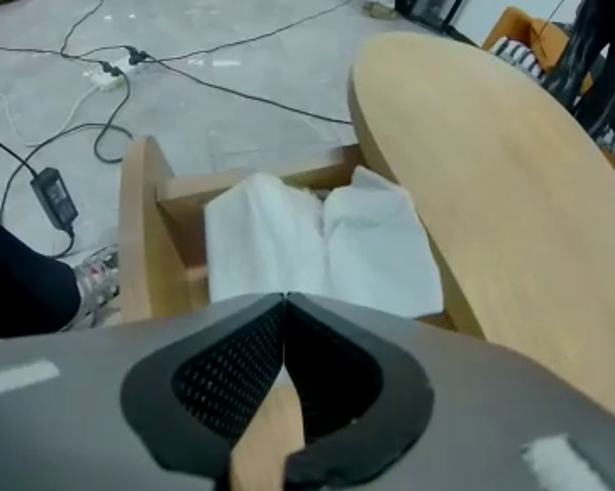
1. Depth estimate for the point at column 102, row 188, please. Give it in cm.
~50.5 cm
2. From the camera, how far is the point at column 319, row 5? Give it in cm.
~122.8 cm
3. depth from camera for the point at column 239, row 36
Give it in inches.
~34.2 in
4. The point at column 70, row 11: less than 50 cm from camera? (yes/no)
no
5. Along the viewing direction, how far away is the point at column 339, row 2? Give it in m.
~1.355 m
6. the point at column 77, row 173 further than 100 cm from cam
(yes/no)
no
